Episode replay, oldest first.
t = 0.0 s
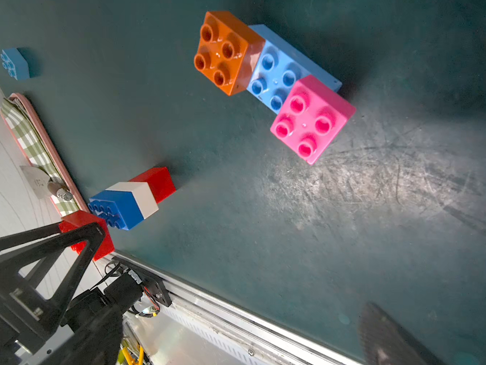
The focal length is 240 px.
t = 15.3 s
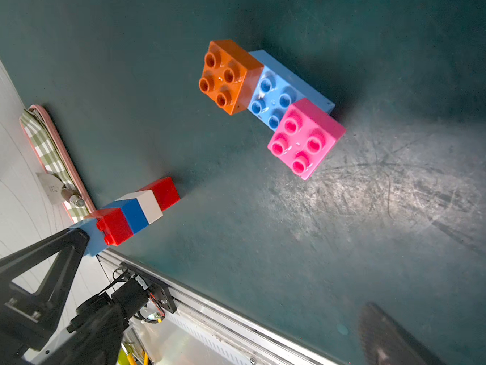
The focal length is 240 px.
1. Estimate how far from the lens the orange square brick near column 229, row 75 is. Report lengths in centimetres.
I'd estimate 15.5 cm.
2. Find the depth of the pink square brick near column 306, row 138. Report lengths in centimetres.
The pink square brick near column 306, row 138 sits about 13.9 cm away.
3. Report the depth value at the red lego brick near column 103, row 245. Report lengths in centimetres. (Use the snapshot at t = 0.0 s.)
Roughly 23.9 cm from the viewpoint.
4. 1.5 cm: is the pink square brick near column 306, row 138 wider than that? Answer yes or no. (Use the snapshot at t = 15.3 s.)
yes
